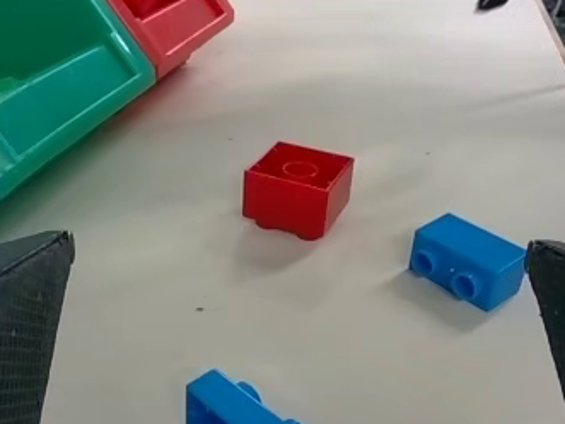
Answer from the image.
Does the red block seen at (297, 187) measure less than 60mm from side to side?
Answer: yes
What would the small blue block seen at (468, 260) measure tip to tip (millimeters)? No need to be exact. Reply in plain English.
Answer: Measured end to end, the small blue block seen at (468, 260) is approximately 37mm.
